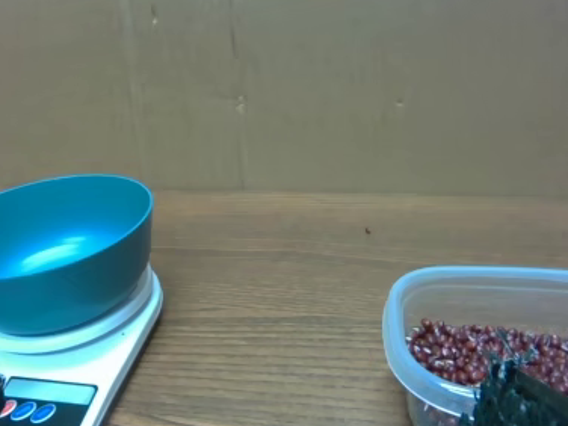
what's the side-to-side gap from the fingers to the blue bowl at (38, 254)
(in cm) Round it. Return JSON. Positive means right.
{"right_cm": -18}
you're the gripper. is the white scale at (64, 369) less than 52 cm from your fingertips? Return JSON.
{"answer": true}
